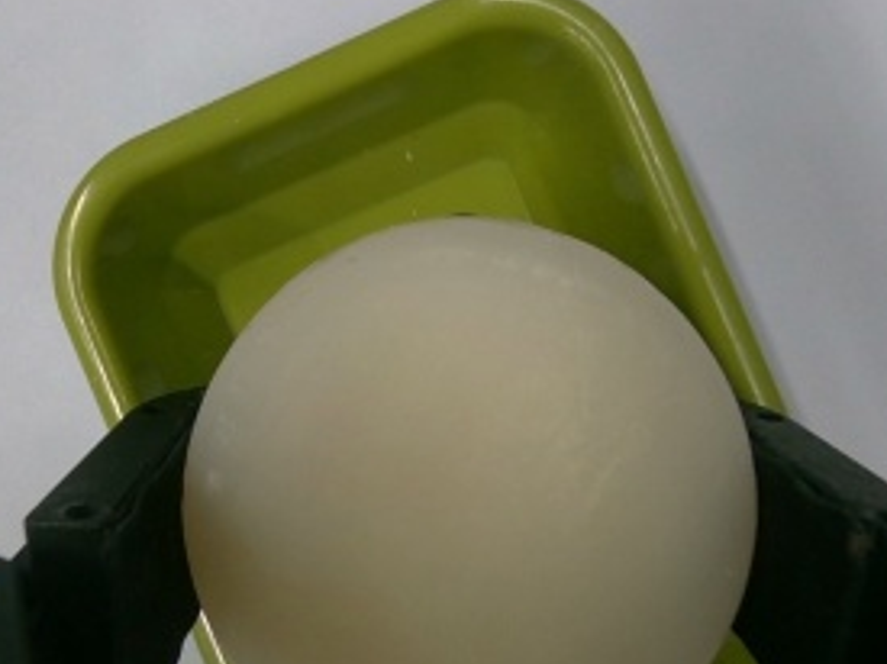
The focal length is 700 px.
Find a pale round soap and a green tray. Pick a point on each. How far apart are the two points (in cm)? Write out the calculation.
Pale round soap: at (469, 510), depth ≈ 6.5 cm
Green tray: at (478, 111), depth ≈ 11.8 cm
Offset across the image ≈ 5.8 cm
Depth offset = 11.8 - 6.5 = 5.3 cm
Distance = √(offset across the image² + depth offset²) = √(5.8² + 5.3²) = 7.9 cm
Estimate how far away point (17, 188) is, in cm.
14.4
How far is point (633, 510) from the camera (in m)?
0.066
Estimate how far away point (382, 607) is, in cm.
6.6
